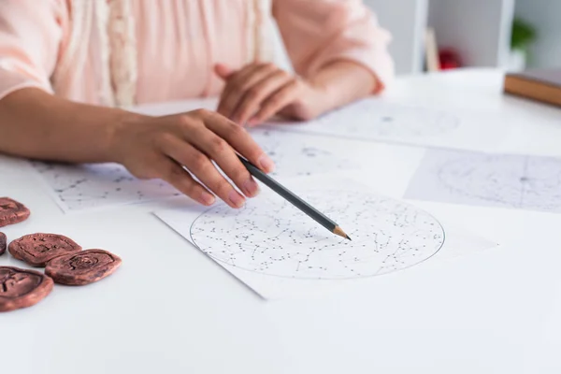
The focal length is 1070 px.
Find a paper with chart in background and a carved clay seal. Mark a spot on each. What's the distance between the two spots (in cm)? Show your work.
Paper with chart in background: at (309, 246), depth ≈ 95.1 cm
Carved clay seal: at (82, 266), depth ≈ 88.9 cm
Gap in the image plane ≈ 19.0 cm
Depth gap = 95.1 − 88.9 = 6.2 cm
Distance = √(gap in the image plane² + depth gap²) = √(19.0² + 6.2²) = 20.0 cm
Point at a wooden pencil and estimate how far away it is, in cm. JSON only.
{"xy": [294, 199], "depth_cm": 100.6}
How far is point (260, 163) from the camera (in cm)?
106.7
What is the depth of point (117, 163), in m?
1.16
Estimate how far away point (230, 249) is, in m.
0.94
